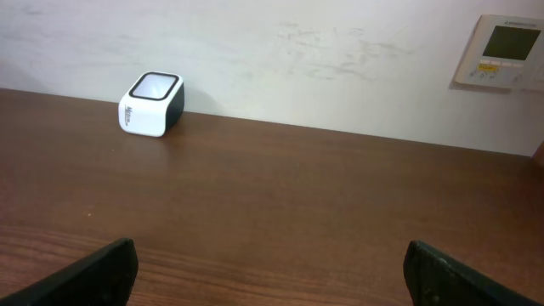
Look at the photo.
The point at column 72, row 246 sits 28.9 centimeters from the camera.
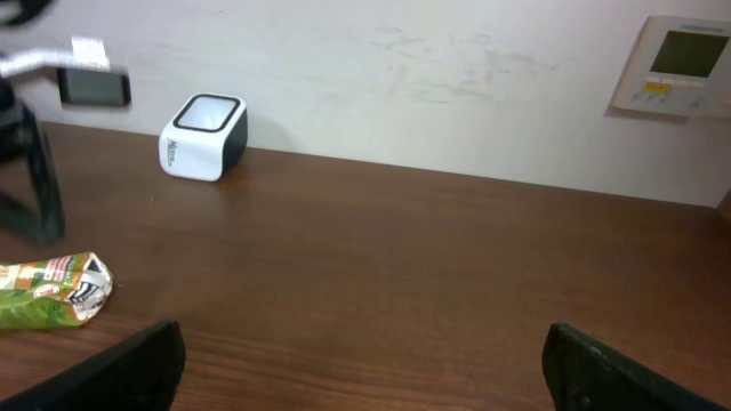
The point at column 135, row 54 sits 57.7 centimeters from the camera.
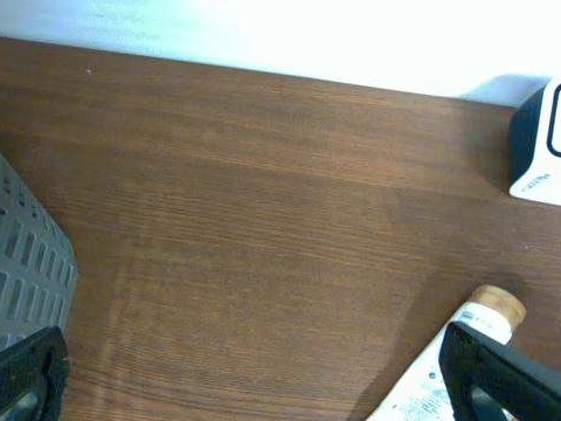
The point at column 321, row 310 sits 41.0 centimeters from the camera.
